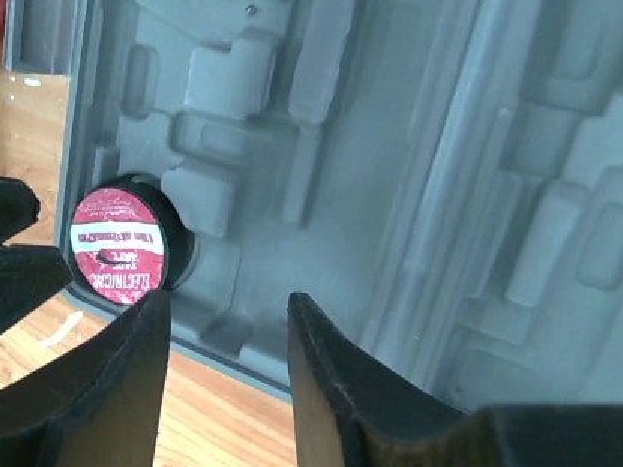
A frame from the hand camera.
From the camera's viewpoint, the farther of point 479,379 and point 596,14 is point 479,379.
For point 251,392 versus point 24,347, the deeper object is point 24,347.
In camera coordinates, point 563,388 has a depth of 17.4cm.
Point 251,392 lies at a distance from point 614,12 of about 16.5cm.
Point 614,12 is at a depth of 14.8cm.
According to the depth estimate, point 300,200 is 18.7cm from the camera.
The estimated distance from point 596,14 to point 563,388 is 10.1cm.
